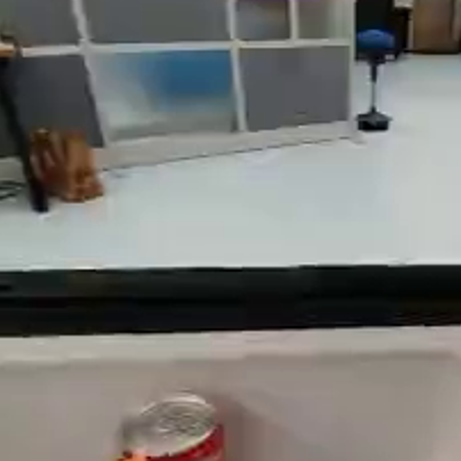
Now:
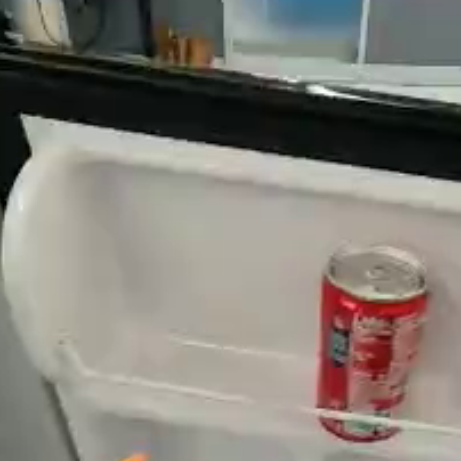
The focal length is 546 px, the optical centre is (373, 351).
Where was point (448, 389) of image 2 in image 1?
out of view
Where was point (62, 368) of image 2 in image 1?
out of view
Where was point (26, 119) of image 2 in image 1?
out of view
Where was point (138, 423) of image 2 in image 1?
out of view
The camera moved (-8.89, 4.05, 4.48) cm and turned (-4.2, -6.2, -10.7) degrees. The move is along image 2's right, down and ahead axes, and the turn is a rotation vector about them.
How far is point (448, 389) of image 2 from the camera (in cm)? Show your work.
In image 1: out of view, so can't triangulate
Estimated depth ~ 36.0 cm
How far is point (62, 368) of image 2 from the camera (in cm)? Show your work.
In image 1: out of view, so can't triangulate
Estimated depth ~ 30.3 cm
